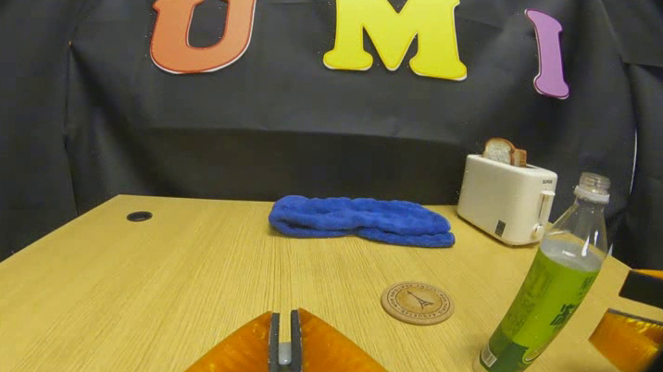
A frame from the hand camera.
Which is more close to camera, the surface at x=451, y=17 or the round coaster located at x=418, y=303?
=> The round coaster located at x=418, y=303.
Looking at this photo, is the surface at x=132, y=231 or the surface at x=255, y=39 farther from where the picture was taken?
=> The surface at x=255, y=39.
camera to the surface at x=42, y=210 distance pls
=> Around 19.3 in.
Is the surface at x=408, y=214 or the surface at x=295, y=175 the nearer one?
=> The surface at x=408, y=214.
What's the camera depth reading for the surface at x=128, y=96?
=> Around 22.3 in.
